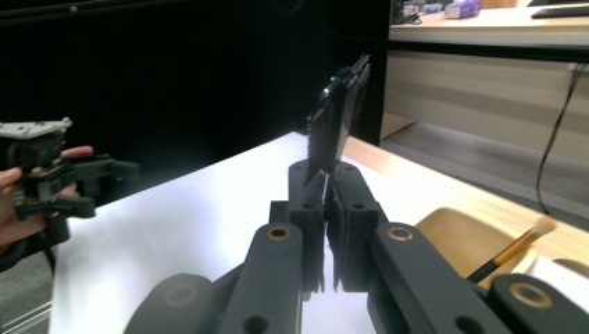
Prompt: Tell me the distance from the viewpoint to the spot at 552,206. Report lengths in millimetres. Leave out the unit.
Response: 1298

Prompt: Need to know the nearer one: the spot at 202,210 or the spot at 222,174.
Response: spot at 202,210

Prompt: Distance of the spot at 149,242 from the lens (millimetres)? Leave out the unit.
Response: 447

Prompt: Compute the depth of the spot at 75,312 in camera coordinates. Report lengths in millimetres. Leave out the unit.
Response: 355

